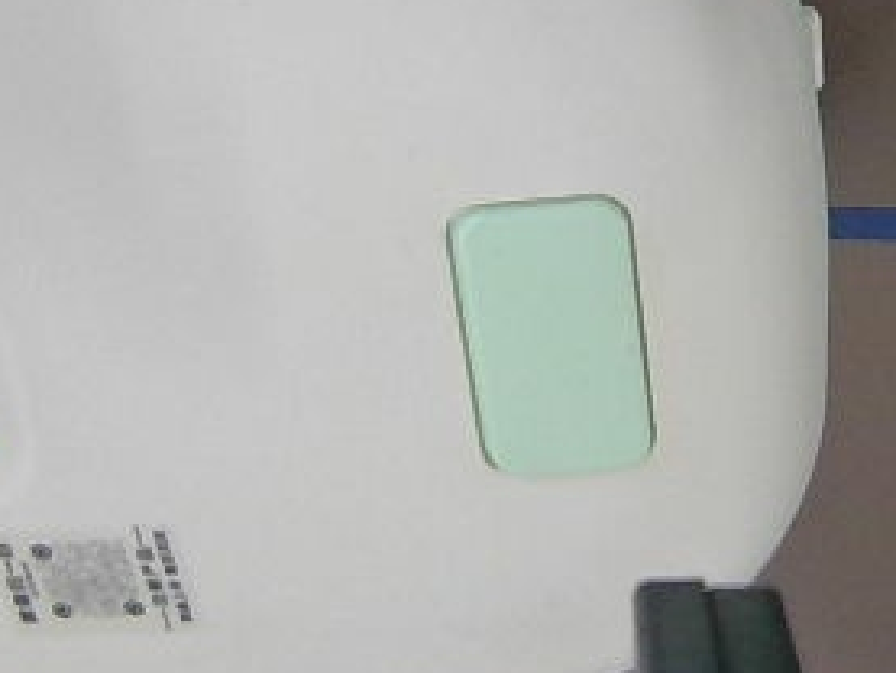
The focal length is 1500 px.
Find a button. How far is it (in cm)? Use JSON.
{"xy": [551, 334], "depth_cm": 21.1}
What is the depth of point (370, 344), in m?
0.213
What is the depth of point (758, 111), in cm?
20.7
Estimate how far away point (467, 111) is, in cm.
19.9
